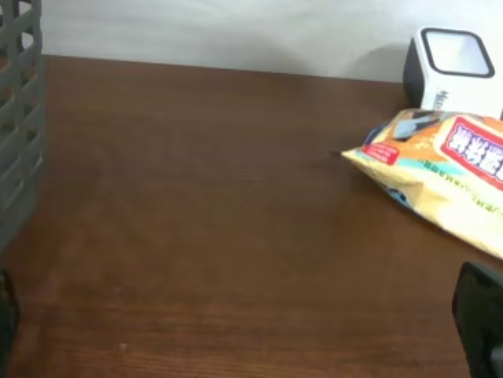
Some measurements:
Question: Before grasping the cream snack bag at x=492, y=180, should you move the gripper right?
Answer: yes

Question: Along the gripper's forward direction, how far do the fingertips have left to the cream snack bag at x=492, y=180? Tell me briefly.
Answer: Approximately 0.229 m.

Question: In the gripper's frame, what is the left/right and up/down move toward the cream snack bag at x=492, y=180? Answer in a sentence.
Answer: Move the gripper 0.201 m to the right and 0.118 m down.

